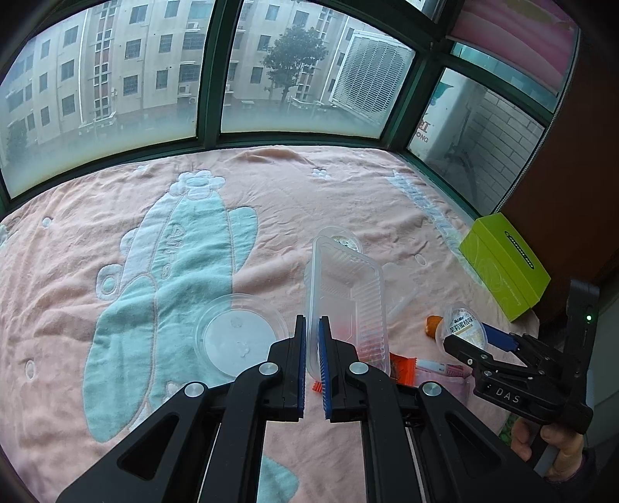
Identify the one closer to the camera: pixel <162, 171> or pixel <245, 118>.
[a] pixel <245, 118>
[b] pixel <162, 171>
b
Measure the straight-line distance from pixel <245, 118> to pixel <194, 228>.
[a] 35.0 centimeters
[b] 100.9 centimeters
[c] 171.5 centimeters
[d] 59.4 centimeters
a
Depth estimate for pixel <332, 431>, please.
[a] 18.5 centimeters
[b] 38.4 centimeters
a
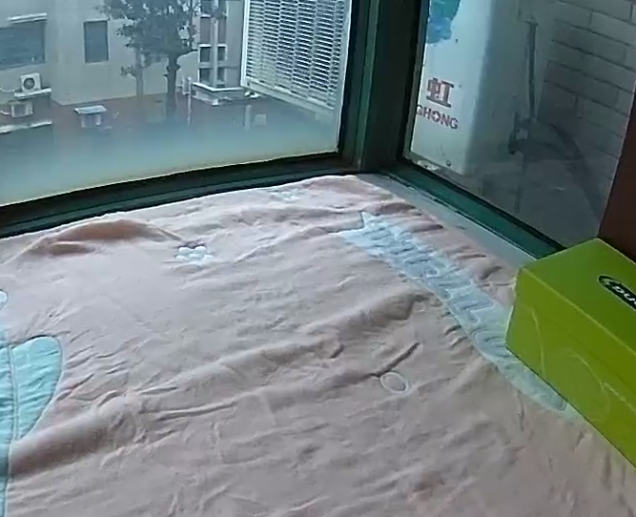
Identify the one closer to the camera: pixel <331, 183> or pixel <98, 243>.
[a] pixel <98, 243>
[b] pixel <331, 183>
a
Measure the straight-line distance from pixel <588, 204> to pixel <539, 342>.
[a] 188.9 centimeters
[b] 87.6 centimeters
b
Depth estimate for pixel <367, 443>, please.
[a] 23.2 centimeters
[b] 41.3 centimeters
b
